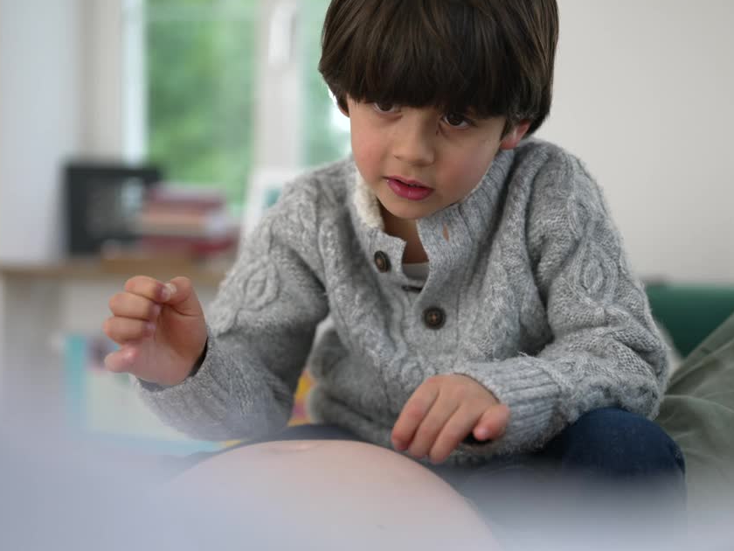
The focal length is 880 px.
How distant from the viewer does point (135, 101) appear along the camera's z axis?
2.29 metres

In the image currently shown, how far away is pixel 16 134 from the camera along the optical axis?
201 cm

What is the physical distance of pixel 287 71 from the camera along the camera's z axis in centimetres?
214

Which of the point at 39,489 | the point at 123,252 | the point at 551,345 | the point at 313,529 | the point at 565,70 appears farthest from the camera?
the point at 123,252

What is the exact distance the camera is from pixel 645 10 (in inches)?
46.9

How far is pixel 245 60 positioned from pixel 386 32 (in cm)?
171

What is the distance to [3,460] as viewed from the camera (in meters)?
0.26

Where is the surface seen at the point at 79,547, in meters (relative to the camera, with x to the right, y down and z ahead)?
(-0.09, 0.08, 0.27)

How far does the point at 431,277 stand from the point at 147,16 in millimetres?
1778

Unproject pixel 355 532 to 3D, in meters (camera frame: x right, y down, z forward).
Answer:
(0.00, 0.11, 0.37)

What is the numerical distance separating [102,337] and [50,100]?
0.59 meters

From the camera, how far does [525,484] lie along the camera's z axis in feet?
1.84

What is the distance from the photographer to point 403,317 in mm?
746

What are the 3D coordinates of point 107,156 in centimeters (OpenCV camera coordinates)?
(-67, -31, 228)

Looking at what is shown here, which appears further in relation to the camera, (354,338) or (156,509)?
(354,338)

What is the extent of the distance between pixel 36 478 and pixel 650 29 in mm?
1265

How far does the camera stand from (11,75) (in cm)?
198

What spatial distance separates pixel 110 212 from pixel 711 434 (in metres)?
1.80

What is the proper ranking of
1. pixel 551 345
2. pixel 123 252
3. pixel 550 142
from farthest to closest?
pixel 123 252, pixel 550 142, pixel 551 345

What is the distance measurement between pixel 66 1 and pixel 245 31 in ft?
1.43

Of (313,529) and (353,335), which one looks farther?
(353,335)

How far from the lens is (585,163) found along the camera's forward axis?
759 mm
